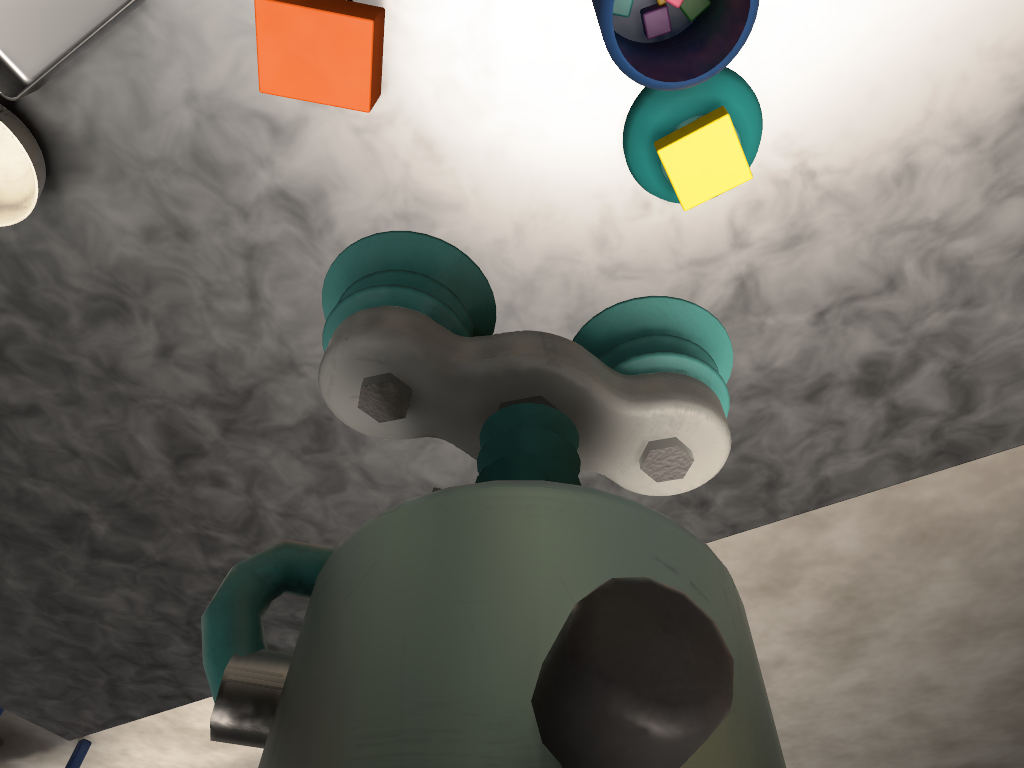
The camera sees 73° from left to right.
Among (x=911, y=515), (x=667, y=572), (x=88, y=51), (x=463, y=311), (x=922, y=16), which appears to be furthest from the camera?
(x=911, y=515)

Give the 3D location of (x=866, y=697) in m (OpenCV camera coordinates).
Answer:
(1.482, 1.311, 2.873)

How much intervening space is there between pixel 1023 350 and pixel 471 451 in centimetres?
84.1

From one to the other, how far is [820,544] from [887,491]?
29.2 centimetres

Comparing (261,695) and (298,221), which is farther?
(298,221)

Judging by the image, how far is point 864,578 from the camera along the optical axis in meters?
2.377

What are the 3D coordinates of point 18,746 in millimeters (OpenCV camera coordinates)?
(-2492, 1831, 3471)

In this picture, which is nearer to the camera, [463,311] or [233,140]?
[463,311]

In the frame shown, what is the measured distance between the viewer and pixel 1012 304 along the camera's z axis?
70.9cm

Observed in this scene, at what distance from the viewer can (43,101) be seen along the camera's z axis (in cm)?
61.6

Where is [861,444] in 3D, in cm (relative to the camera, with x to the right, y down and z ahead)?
(42.5, 7.4, 83.7)

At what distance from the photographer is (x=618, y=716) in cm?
4.2

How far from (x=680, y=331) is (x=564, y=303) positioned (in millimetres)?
606

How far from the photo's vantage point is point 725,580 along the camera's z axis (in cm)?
7.2

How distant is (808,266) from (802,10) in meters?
0.238

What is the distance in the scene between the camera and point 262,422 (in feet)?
2.788

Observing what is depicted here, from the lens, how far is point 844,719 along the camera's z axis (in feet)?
9.828

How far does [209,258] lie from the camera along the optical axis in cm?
70.9

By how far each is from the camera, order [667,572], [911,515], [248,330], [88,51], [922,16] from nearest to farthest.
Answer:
[667,572] < [922,16] < [88,51] < [248,330] < [911,515]

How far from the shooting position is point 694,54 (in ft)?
1.649

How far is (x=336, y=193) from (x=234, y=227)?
0.115 meters

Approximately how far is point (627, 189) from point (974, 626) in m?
2.692

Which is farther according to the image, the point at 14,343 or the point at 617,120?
the point at 14,343
